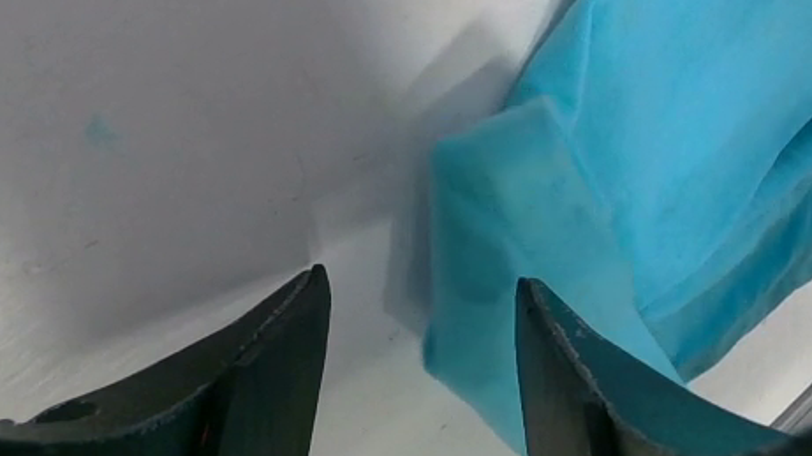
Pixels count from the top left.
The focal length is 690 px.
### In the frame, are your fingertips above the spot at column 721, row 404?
yes

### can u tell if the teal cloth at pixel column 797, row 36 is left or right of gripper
right

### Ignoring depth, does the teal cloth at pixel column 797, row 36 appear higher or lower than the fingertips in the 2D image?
higher

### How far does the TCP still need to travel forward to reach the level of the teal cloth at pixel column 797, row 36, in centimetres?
about 10.2 cm

